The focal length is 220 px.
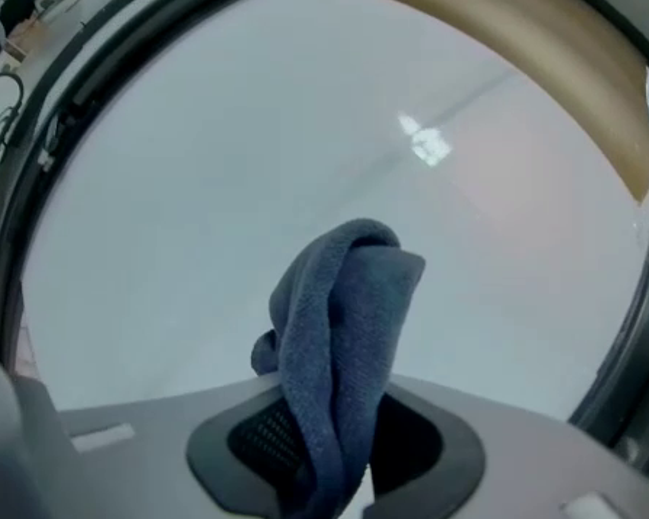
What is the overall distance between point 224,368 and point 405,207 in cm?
19.1

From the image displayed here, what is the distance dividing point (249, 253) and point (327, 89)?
0.17 meters

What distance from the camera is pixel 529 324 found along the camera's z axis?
0.413 ft

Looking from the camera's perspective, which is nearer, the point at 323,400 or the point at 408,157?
the point at 323,400

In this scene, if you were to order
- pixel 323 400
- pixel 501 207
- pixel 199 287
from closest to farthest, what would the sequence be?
pixel 323 400
pixel 501 207
pixel 199 287

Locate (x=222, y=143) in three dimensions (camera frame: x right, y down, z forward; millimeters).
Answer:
(-98, -111, 187)

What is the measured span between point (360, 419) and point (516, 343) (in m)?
0.14

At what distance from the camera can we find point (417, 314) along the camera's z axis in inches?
5.61

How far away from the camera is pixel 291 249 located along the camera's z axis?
0.16 metres

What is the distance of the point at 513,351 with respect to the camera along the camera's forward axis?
0.13 metres

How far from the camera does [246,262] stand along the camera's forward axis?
168mm

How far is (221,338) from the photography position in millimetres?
164

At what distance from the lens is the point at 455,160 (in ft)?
0.49

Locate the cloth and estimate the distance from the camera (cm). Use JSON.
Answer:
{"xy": [344, 319], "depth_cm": 7.4}

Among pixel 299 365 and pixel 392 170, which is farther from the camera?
pixel 392 170

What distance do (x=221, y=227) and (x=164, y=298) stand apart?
0.09 metres

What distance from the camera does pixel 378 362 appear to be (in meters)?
0.07

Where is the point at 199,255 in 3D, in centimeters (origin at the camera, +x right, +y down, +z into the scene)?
(-10.7, -0.4, 17.6)
